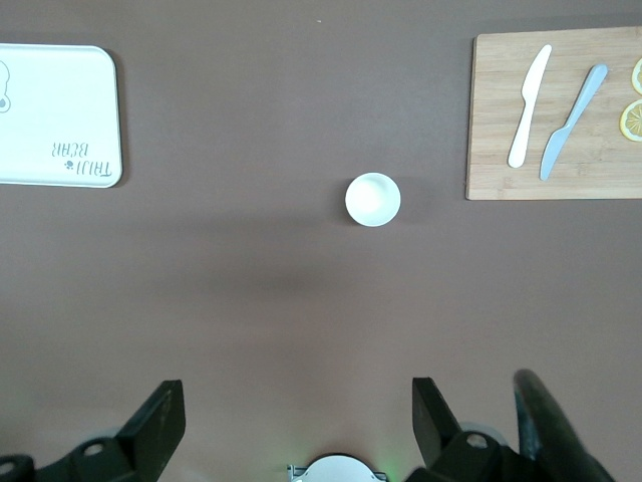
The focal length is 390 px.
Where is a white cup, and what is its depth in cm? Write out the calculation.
Position in the image: (373, 196)
Edge pixels: (372, 173), (372, 226)
Span in the image = 226 - 173 = 53 px
True span ≈ 7.6 cm
Depth = focal length * true span / span in the image = 390 * 7.6 / 53 = 55.9 cm
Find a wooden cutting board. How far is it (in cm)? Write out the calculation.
Position in the image: (598, 166)
Edge pixels: (554, 31), (554, 198)
Span in the image = 198 - 31 = 167 px
True span ≈ 23.8 cm
Depth = focal length * true span / span in the image = 390 * 23.8 / 167 = 55.6 cm
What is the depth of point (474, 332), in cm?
66.3
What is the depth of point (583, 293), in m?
0.634
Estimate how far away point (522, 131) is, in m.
0.574
